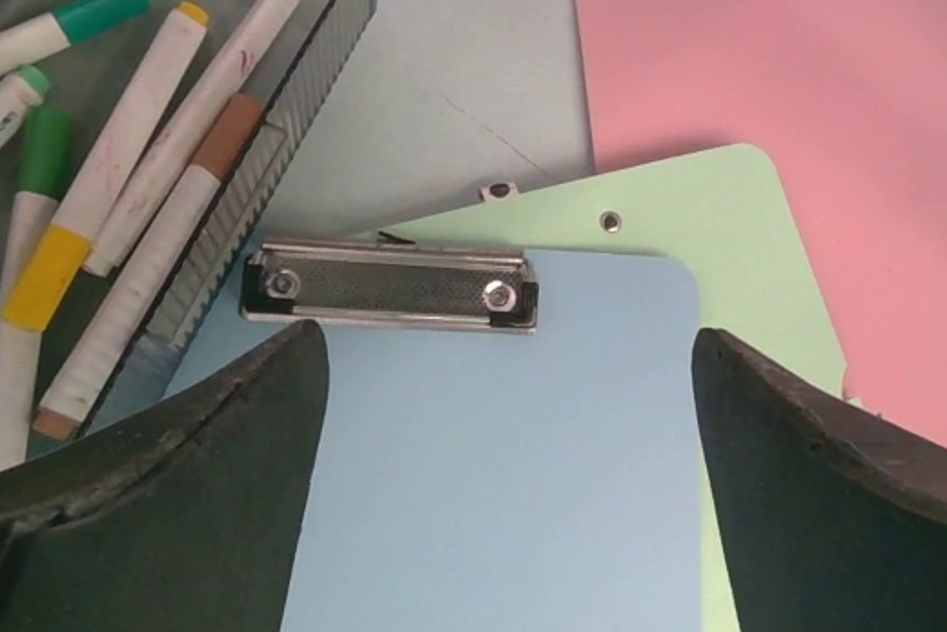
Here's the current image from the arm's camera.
If a loop walks image rows from top to bottom, which of the brown cap at (50, 423) or the marker at (44, 281) does it hit first? the marker
Seen from the camera, to align the gripper with the brown cap at (50, 423), should I move the brown cap at (50, 423) right or left? right
Which side of the image, right or left, is farther from the brown cap at (50, 423)? right
Placing a thin print of this photo face up on a lightbox and looking down, which side would the marker at (44, 281) appear on: left or right? left
To hold on to the marker at (44, 281) for as long as possible while panning, which way should the camera go, left or right? left
